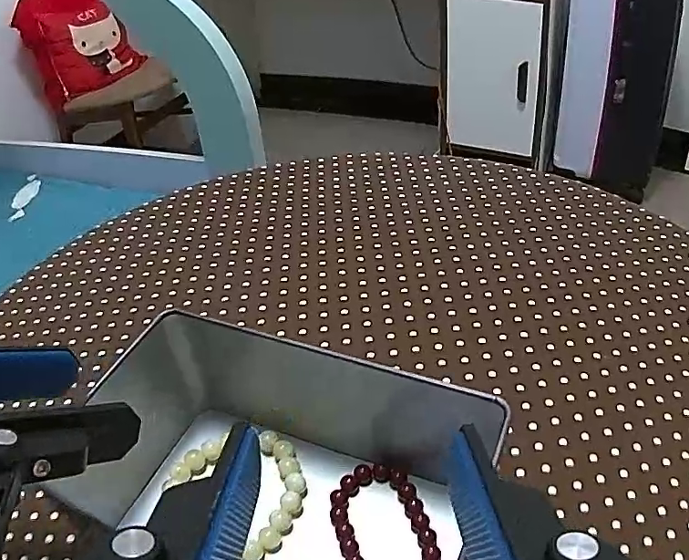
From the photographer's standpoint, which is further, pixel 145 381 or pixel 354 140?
pixel 354 140

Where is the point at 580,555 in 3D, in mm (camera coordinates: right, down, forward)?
(34, 40, 69)

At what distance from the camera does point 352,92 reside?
2346mm

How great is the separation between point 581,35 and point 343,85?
1.169 meters

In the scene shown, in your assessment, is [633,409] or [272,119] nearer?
[633,409]

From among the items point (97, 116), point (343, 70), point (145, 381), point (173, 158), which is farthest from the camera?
point (343, 70)

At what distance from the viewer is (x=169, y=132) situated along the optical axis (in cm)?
184.4

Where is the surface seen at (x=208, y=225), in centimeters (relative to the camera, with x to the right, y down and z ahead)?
(-10.0, -4.0, 40.4)

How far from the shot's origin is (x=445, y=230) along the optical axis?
1.236 feet

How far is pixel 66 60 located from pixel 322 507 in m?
1.782

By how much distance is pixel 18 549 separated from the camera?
208mm

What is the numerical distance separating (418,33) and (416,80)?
0.209 meters

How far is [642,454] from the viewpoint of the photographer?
0.227 metres

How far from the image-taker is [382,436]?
220 mm

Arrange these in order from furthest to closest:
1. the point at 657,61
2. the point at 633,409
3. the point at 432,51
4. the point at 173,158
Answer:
the point at 432,51
the point at 657,61
the point at 173,158
the point at 633,409

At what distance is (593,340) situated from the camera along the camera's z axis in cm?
28.8

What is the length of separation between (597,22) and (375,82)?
42.95 inches

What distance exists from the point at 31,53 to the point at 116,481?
1854 millimetres

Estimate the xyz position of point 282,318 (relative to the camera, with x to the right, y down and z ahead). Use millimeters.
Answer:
(-35, 22, 321)

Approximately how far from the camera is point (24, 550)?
208mm

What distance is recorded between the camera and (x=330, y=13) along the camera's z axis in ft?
7.123

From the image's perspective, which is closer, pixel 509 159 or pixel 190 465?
pixel 190 465

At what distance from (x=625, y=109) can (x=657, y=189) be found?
17.53 inches
